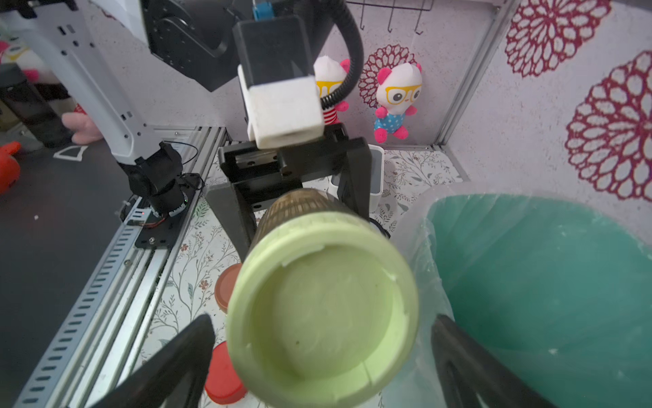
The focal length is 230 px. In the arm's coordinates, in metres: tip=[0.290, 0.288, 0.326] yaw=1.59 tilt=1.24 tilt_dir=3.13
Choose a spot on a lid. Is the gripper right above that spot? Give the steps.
Lid: at (325, 318)
Where the gripper would land: (324, 329)
Gap right in the image ≈ -0.001 m
Gap up in the image ≈ -0.001 m
Image right, in the arm's axes = (cos(yaw), sin(yaw)) = (cos(1.59), sin(1.59)) = (-0.019, 1.000)
Image up, in the arm's axes = (-sin(yaw), cos(yaw)) = (-1.000, -0.019)
Move = gap right · image right + gap up · image up = -0.001 · (-0.019, 1.000) + (-0.001) · (-1.000, -0.019) = (0.001, -0.001) m
Target = tip + move = (0.290, 0.288) + (0.001, -0.001) = (0.291, 0.287) m
Distance to move = √(0.001² + (-0.001)²) = 0.001 m
Lined up (within 0.02 m)? 0.001 < 0.02, so yes
